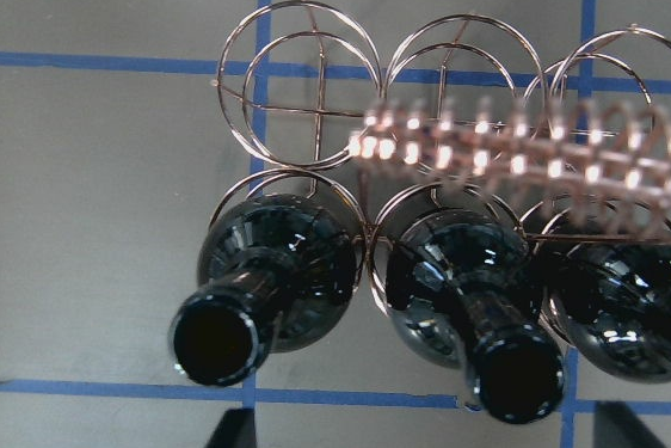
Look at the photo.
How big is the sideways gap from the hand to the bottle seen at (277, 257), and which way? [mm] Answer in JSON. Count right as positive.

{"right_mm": -50}

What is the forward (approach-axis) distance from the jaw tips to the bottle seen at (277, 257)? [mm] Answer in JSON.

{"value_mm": 46}

